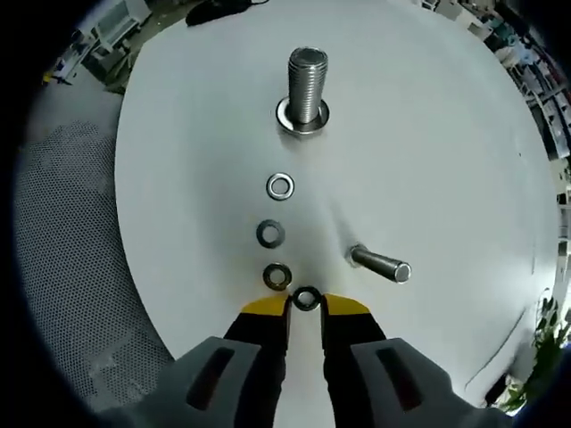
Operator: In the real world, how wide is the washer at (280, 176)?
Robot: 0.7 inches
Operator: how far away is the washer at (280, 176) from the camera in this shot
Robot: 4.9 inches
